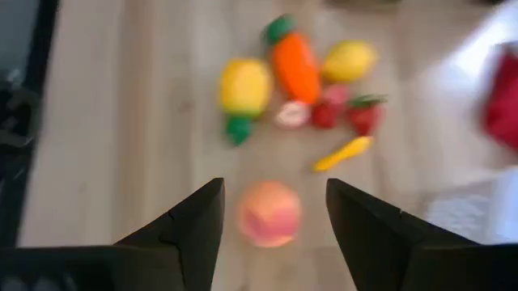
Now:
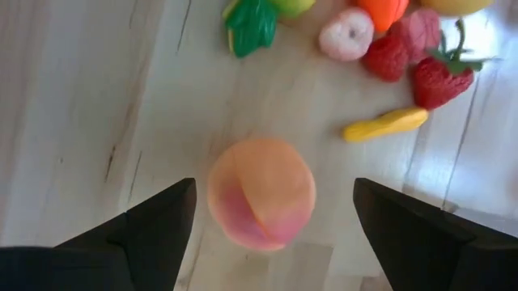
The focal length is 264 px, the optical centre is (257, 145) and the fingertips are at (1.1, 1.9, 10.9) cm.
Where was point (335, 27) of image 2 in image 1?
[282, 113]
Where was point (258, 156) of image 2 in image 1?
[259, 191]
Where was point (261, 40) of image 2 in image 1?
[244, 134]
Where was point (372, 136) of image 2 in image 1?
[332, 162]
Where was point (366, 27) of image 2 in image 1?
[298, 106]
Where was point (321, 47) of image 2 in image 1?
[277, 125]
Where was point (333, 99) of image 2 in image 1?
[300, 150]
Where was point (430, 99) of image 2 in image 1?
[365, 128]
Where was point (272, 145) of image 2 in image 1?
[265, 183]
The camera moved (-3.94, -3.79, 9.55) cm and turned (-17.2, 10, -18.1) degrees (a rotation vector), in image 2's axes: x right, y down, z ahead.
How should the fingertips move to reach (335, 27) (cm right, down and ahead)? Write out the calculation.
Match in image 1: (282, 113)
Lens distortion: small
Without the rotation = (282, 113) rotated by (17.2, -10, 18.1) degrees = (259, 31)
Shift in x = 259 - 335 = -76 px
Pixels from centre = 259 - 257 = 2 px
Depth = (focal length * move right - pixels from centre * move ahead) / shift = (264 * (-3.94) - 2 * 9.55) / (-76) = (-1040.16 - 19.1) / (-76) = -1059.26 / (-76) = 13.9 cm
Right of the camera = (x - centre x) * depth / focal length = (335 - 257) * 13.9 / 264 = 4.1 cm
Down from the camera = (y - centre y) * depth / focal length = (27 - 145) * 13.9 / 264 = -6.2 cm
From the fingertips = (right, down, depth) - fingertips = (4.1, -6.2, 13.9) - (1.1, 1.9, 10.9) = (3.0, -8.1, 3.0) cm
Is that point where the fingertips would close? no
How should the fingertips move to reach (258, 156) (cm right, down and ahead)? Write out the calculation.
Match in image 1: (259, 191)
Lens distortion: small
Without the rotation = (259, 191) rotated by (17.2, -10, 18.1) degrees = (211, 103)
Shift in y = 103 - 156 = -53 px
Pixels from centre = 103 - 145 = -42 px
Depth = (focal length * move down - pixels from centre * move ahead) / shift = (264 * (-3.79) - (-42) * 9.55) / (-53) = (-1000.56 - (-401.1)) / (-53) = -599.46 / (-53) = 11.3 cm
Right of the camera = (x - centre x) * depth / focal length = (258 - 257) * 11.3 / 264 = 0.0 cm
Down from the camera = (y - centre y) * depth / focal length = (156 - 145) * 11.3 / 264 = 0.5 cm
From the fingertips = (right, down, depth) - fingertips = (0.0, 0.5, 11.3) - (1.1, 1.9, 10.9) = (-1.1, -1.4, 0.4) cm
Is that point where the fingertips would close? maybe
